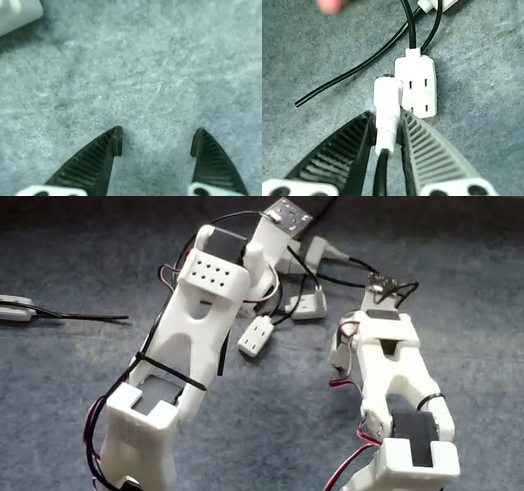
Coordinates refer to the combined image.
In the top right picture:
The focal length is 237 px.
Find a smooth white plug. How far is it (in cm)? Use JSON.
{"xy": [387, 105], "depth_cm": 12.6}
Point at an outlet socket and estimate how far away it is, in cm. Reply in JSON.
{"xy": [417, 87], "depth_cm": 18.6}
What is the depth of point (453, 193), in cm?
7.2
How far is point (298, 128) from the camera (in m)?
0.224
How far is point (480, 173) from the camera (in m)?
0.216
